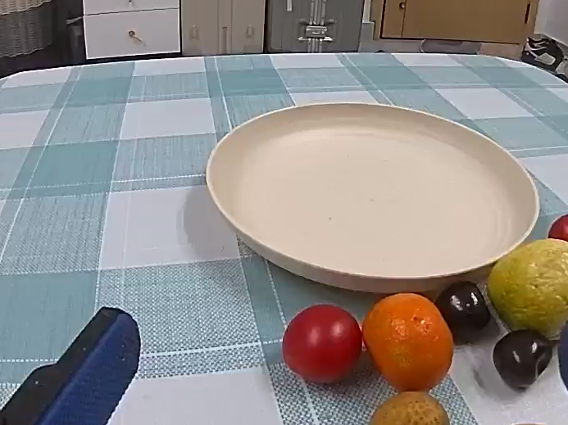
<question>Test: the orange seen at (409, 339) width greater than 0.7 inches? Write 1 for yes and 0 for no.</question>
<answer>1</answer>
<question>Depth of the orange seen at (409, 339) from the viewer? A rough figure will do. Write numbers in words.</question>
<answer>Seven inches.</answer>
